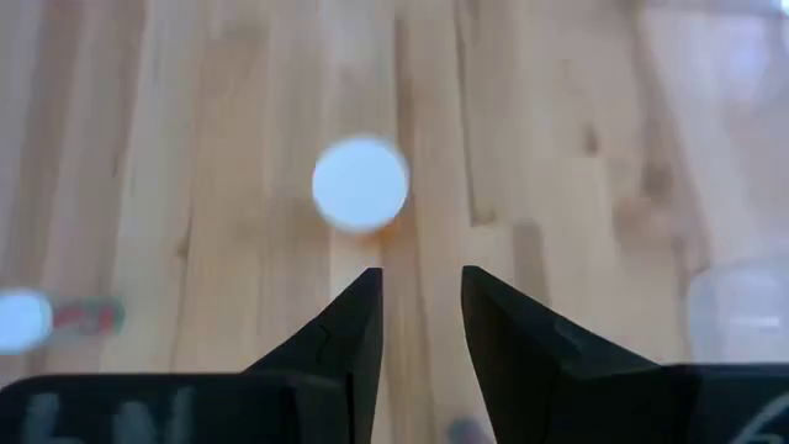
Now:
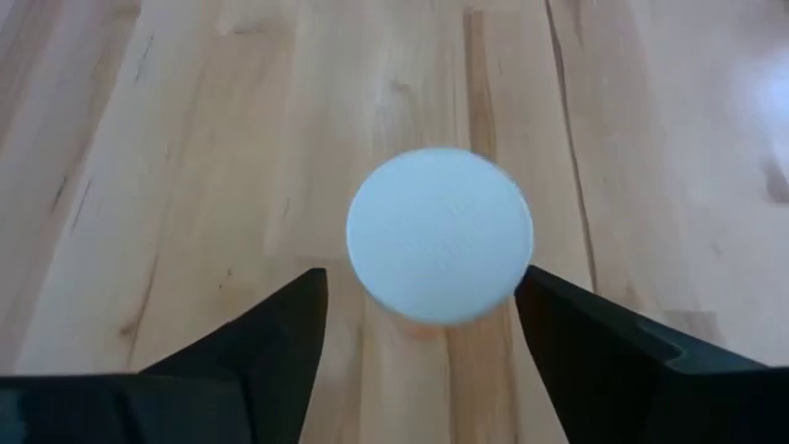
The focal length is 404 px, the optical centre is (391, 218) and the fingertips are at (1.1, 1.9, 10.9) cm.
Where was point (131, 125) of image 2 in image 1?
[157, 115]
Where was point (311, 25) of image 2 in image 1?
[281, 27]
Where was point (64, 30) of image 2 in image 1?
[90, 36]
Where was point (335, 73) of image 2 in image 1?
[301, 67]
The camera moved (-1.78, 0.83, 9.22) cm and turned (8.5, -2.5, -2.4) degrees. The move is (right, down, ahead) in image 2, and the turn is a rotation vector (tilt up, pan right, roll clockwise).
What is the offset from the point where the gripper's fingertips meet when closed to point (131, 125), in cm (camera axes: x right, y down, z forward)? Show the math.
Same point in image 1: (157, 115)
Lens distortion: small
Without the rotation = (157, 115) rotated by (-8.5, 2.5, 2.4) degrees = (189, 170)
Parallax in x = 189 - 131 = 58 px
Pixels from centre = 189 - 391 = -202 px
Depth = (focal length * move right - pixels from centre * move ahead) / parallax = (404 * (-1.78) - (-202) * 9.22) / 58 = (-719.12 - (-1862.44)) / 58 = 1143.32 / 58 = 19.7 cm
Right of the camera = (x - centre x) * depth / focal length = (131 - 391) * 19.7 / 404 = -12.7 cm
Down from the camera = (y - centre y) * depth / focal length = (125 - 218) * 19.7 / 404 = -4.5 cm
From the fingertips = (right, down, depth) - fingertips = (-12.7, -4.5, 19.7) - (1.1, 1.9, 10.9) = (-13.8, -6.4, 8.8) cm
Between the fingers? no
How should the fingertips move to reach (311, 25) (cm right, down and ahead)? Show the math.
Same point in image 1: (281, 27)
Lens distortion: small
Without the rotation = (281, 27) rotated by (-8.5, 2.5, 2.4) degrees = (312, 94)
Parallax in y = 94 - 25 = 69 px
Pixels from centre = 94 - 218 = -124 px
Depth = (focal length * move down - pixels from centre * move ahead) / parallax = (404 * 0.83 - (-124) * 9.22) / 69 = (335.32 - (-1143.28)) / 69 = 1478.6 / 69 = 21.4 cm
Right of the camera = (x - centre x) * depth / focal length = (311 - 391) * 21.4 / 404 = -4.2 cm
Down from the camera = (y - centre y) * depth / focal length = (25 - 218) * 21.4 / 404 = -10.2 cm
From the fingertips = (right, down, depth) - fingertips = (-4.2, -10.2, 21.4) - (1.1, 1.9, 10.9) = (-5.3, -12.1, 10.5) cm
Between the fingers? no
